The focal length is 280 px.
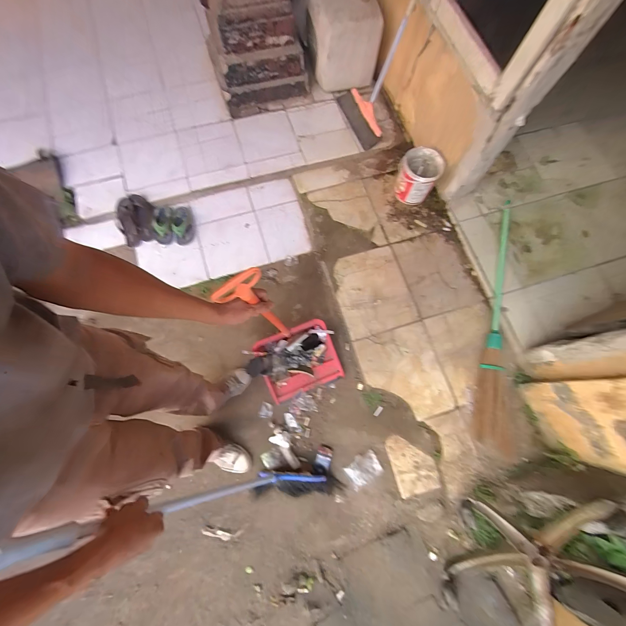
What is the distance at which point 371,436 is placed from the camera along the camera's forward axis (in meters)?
1.183

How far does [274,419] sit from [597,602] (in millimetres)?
1208

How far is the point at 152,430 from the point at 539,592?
1.369 meters

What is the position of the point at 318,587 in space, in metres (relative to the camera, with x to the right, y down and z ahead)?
(0.021, 0.976, 1.014)

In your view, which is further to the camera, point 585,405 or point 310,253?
point 310,253

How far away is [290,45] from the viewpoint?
53.79 inches

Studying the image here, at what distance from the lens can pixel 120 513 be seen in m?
0.413

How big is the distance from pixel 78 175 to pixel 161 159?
0.392 m

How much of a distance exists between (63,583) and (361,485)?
982mm

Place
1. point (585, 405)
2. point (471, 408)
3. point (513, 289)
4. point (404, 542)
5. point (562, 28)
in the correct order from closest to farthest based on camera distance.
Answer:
point (562, 28) → point (585, 405) → point (404, 542) → point (471, 408) → point (513, 289)

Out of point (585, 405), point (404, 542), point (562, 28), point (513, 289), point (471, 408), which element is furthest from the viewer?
point (513, 289)

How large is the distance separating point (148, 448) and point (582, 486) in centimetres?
133.3

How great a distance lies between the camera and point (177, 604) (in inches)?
39.11

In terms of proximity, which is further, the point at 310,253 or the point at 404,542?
the point at 310,253

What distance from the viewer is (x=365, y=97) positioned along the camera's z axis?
154.6 cm

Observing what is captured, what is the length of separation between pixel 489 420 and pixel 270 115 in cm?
179.6

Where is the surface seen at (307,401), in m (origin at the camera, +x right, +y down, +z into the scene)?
(-0.022, 0.375, 1.204)

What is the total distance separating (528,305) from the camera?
124.8 centimetres

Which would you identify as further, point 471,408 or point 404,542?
point 471,408

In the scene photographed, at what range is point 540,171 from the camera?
56.47 inches

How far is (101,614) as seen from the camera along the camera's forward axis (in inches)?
38.33

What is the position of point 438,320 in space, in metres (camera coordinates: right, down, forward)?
(0.567, 0.035, 1.281)

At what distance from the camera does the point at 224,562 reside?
3.387ft
